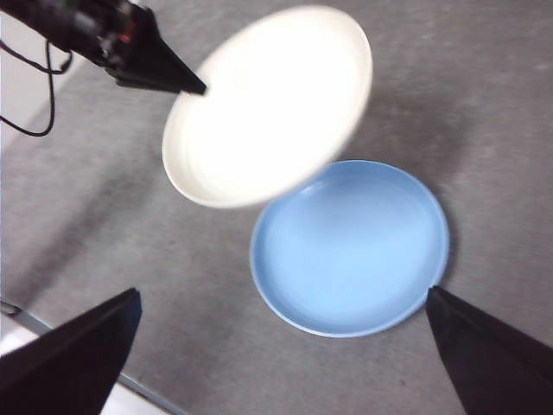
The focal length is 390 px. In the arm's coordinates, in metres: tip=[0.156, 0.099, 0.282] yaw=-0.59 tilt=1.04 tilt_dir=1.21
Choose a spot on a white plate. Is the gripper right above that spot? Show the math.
White plate: at (289, 81)
Spot straight below the gripper: below the picture
Gap right in the picture ≈ -0.035 m
Gap up in the picture ≈ 0.261 m
Picture right, in the arm's axes = (cos(yaw), sin(yaw)) = (cos(-0.59), sin(-0.59)) = (0.831, -0.556)
Picture up, in the arm's axes = (-sin(yaw), cos(yaw)) = (0.556, 0.831)
Move = gap right * picture right + gap up * picture up = -0.035 * (0.831, -0.556) + 0.261 * (0.556, 0.831) = (0.116, 0.236) m
New position = tip + move = (0.156, 0.099) + (0.116, 0.236) = (0.272, 0.335) m
Distance to move = sqrt(0.116^2 + 0.236^2) = 0.263 m
Lined up (within 0.02 m)? 0.263 >= 0.02, so no
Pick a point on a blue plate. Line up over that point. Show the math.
Blue plate: at (348, 251)
Spot straight below the gripper: below the picture
Gap right in the picture ≈ -0.022 m
Gap up in the picture ≈ 0.159 m
Picture right, in the arm's axes = (cos(yaw), sin(yaw)) = (cos(-0.59), sin(-0.59)) = (0.831, -0.556)
Picture up, in the arm's axes = (-sin(yaw), cos(yaw)) = (0.556, 0.831)
Move = gap right * picture right + gap up * picture up = -0.022 * (0.831, -0.556) + 0.159 * (0.556, 0.831) = (0.070, 0.144) m
New position = tip + move = (0.156, 0.099) + (0.070, 0.144) = (0.226, 0.243) m
Distance to move = sqrt(0.070^2 + 0.144^2) = 0.160 m
Lined up before moving (within 0.02 m)? 0.160 >= 0.02, so no
